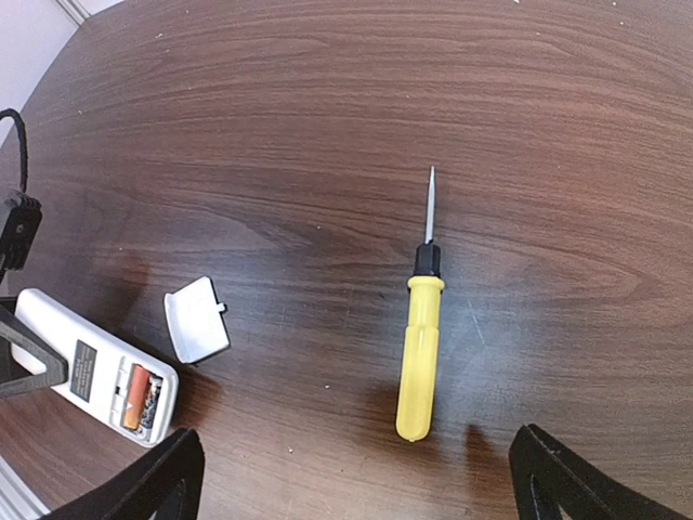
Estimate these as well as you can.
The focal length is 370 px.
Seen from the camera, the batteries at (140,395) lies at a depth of 178 millimeters.
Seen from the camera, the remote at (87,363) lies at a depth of 172 millimeters.
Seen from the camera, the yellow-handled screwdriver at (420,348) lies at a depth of 169 millimeters.
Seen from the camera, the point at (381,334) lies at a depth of 193 millimeters.
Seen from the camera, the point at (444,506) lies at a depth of 156 millimeters.
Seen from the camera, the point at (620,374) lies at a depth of 156 millimeters.
